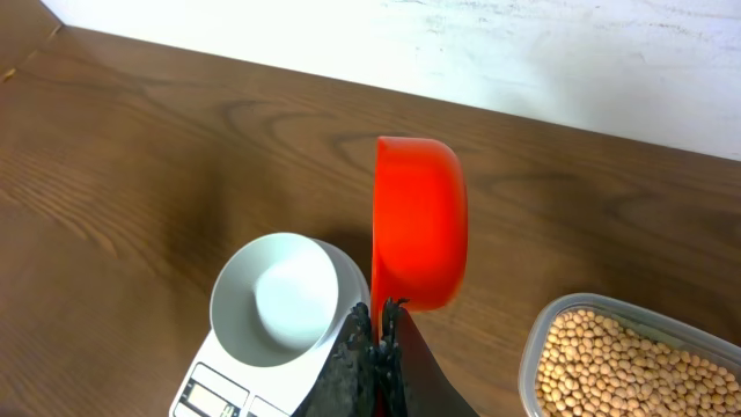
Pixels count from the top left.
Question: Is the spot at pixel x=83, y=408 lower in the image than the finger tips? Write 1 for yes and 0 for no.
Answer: 1.

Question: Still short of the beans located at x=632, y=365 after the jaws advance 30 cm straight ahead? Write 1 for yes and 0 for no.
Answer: 0

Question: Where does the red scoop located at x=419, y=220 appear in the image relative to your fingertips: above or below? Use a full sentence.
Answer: The red scoop located at x=419, y=220 appears above the fingertips in the image.

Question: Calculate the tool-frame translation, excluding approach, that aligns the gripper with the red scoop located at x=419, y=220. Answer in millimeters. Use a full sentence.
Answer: It's 15 mm right and 25 mm up in the gripper's frame.

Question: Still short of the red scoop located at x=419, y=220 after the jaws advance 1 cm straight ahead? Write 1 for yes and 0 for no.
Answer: 1

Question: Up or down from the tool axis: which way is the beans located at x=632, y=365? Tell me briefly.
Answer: It's down in the gripper's frame.

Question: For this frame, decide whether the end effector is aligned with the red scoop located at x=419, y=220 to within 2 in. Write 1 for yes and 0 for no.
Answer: 1

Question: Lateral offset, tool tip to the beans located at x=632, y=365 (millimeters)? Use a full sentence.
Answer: In the left-right direction, the beans located at x=632, y=365 is displaced from the claw by 200 mm right.

